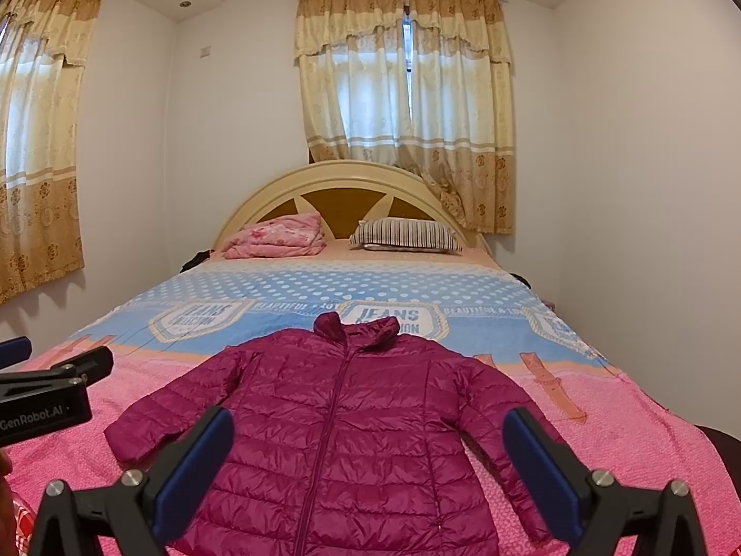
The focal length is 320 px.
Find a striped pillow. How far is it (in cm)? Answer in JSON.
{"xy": [396, 234], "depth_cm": 178.5}
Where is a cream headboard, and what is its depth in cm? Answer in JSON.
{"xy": [349, 191], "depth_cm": 200.5}
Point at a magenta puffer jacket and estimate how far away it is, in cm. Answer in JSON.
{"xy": [347, 486], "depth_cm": 36.2}
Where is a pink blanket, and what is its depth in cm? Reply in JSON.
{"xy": [631, 436], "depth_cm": 39.4}
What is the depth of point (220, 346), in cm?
72.8
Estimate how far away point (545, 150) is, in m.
1.78
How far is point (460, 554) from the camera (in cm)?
27.4
